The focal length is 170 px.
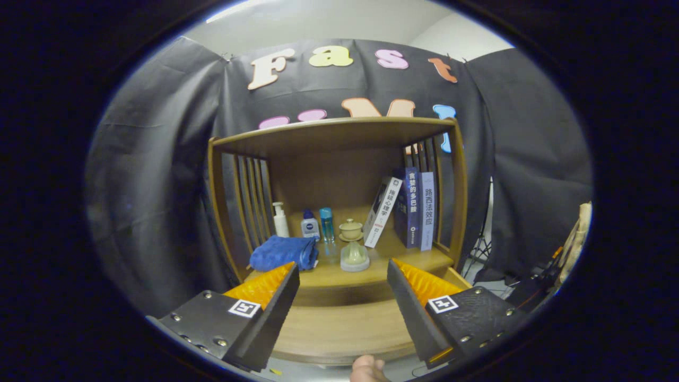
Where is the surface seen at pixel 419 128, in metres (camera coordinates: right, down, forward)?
(0.179, -0.188, 0.352)

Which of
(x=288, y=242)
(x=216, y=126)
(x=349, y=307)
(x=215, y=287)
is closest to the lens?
(x=349, y=307)

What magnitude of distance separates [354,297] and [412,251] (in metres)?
0.222

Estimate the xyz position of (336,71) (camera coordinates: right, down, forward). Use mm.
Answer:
(-36, -744, 661)

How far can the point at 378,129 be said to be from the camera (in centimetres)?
36.2

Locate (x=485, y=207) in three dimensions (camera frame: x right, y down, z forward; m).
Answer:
(0.889, 0.069, 0.821)

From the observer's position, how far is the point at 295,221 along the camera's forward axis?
0.662 metres

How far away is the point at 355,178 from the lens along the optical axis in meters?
0.656

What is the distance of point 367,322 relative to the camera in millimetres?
311

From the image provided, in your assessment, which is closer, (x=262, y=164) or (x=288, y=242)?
(x=288, y=242)

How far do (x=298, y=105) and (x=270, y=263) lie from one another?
2.389 ft

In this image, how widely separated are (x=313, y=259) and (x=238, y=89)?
1033 mm

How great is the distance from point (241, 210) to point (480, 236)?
1364 millimetres

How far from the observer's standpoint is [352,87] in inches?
26.29

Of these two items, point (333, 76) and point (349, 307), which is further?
point (333, 76)

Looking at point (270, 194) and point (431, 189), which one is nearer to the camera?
point (431, 189)

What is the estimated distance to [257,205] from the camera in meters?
0.486

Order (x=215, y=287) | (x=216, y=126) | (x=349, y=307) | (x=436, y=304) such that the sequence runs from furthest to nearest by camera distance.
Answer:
(x=216, y=126)
(x=215, y=287)
(x=349, y=307)
(x=436, y=304)

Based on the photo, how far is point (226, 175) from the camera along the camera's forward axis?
66.1cm

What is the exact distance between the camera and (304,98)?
2.179 ft

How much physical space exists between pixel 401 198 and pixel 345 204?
0.758ft

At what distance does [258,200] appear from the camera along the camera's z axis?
0.507m

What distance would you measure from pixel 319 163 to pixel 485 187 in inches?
37.76
